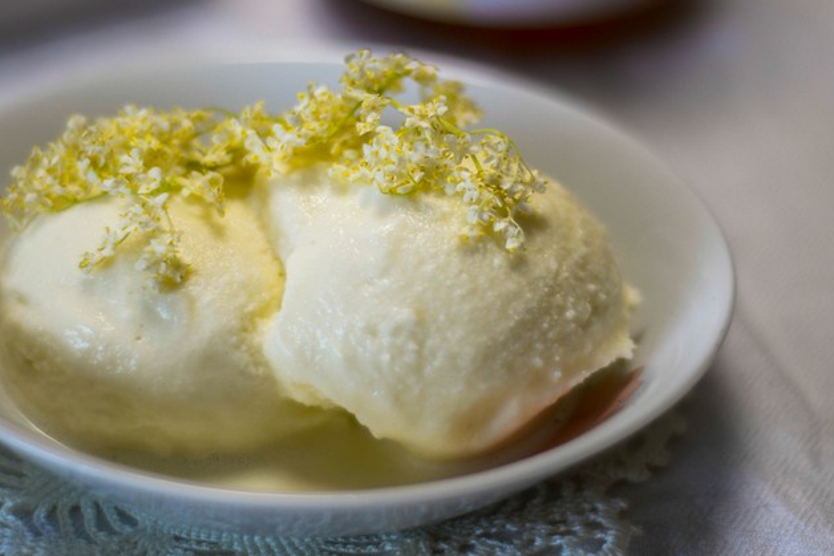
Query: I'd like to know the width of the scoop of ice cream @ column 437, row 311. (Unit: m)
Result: About 0.055 m across.
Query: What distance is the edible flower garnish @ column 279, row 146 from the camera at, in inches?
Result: About 10.3 in.
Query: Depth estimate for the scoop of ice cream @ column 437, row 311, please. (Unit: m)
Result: Approximately 0.241 m.
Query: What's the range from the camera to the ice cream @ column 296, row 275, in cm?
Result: Somewhere near 25.0 cm.
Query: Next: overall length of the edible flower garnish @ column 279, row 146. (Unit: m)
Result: Probably 0.084 m.
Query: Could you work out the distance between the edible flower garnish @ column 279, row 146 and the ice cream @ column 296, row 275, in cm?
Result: Roughly 2.5 cm.
